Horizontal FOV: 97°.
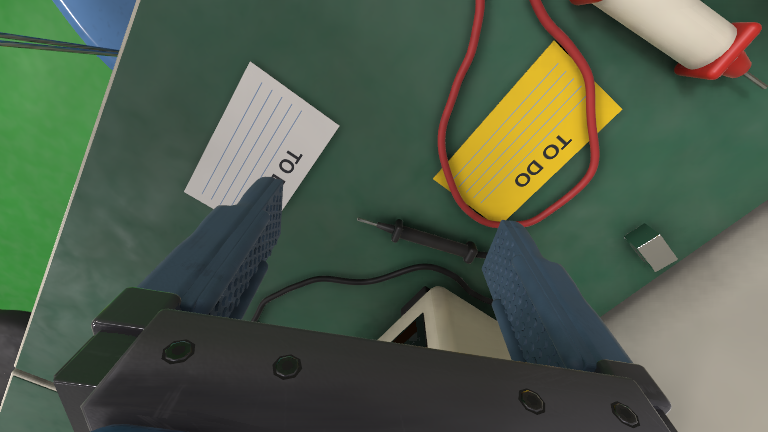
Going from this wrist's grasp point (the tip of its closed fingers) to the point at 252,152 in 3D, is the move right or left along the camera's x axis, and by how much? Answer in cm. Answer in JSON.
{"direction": "left", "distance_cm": 10.8}

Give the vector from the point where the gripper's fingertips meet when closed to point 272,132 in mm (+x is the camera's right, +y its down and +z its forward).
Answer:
(-89, -70, 113)

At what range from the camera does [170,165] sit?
28.4 cm

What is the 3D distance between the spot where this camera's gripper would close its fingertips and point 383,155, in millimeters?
134

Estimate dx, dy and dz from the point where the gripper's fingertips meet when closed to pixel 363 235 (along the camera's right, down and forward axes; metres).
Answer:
(-0.021, 0.013, 0.159)

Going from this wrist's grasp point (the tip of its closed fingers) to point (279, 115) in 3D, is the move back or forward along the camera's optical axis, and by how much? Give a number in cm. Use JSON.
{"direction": "forward", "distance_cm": 10.7}

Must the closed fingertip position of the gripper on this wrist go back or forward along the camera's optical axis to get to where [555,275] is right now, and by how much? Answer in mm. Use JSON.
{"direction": "back", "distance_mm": 37}

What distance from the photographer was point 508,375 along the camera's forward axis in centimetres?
6.5

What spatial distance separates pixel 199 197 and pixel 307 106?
0.127 m

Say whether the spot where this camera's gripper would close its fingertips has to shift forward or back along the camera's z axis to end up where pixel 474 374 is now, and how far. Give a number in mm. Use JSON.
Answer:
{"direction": "back", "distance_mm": 90}

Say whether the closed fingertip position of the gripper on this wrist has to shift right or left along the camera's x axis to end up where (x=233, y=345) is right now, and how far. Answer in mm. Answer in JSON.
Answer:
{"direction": "left", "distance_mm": 28}

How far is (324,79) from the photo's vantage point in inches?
9.85

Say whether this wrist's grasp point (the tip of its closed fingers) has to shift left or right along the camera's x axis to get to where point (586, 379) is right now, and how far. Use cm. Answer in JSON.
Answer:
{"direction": "right", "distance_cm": 3.8}

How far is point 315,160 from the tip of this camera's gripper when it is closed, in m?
0.145

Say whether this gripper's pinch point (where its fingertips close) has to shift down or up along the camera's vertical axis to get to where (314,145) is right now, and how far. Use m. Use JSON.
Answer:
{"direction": "up", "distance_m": 0.061}

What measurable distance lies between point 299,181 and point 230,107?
7.5 cm

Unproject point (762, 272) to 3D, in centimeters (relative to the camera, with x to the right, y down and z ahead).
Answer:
(30.6, 4.6, 27.6)

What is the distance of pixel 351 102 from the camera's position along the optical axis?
0.257 m

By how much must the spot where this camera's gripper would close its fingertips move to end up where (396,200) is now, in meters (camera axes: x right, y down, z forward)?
(0.009, -0.018, 0.142)

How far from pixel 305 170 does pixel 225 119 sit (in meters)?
0.070
